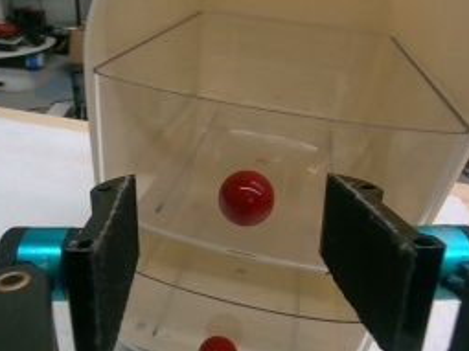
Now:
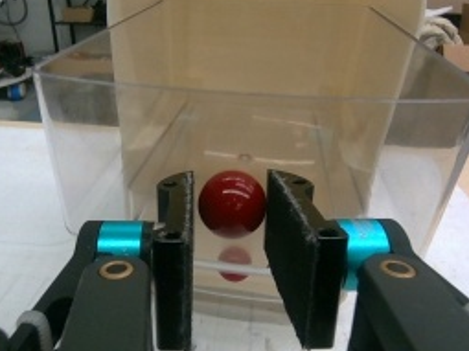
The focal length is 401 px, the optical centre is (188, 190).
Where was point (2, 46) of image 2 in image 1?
[24, 13]
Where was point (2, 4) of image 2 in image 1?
out of view
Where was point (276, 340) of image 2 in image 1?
out of view
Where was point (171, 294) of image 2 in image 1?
on the gripper
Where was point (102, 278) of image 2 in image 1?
on the gripper
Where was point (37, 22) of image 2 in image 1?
out of view
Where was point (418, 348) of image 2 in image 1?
on the gripper
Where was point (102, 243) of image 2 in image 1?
on the gripper
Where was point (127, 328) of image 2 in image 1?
on the gripper
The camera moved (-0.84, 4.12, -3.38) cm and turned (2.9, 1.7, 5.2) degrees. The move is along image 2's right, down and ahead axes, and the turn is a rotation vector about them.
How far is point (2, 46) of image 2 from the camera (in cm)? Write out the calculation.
In image 1: (24, 13)
Lens distortion: small
Without the rotation = (24, 13) rotated by (-2.9, -1.7, -5.2) degrees = (-1, 50)
Parallax in y = 50 − 46 = 4 px, too small to triangulate
Depth by eye ≈ 284.3 cm
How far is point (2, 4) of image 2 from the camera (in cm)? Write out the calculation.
In image 1: out of view, so can't triangulate
Depth by eye ≈ 281.5 cm
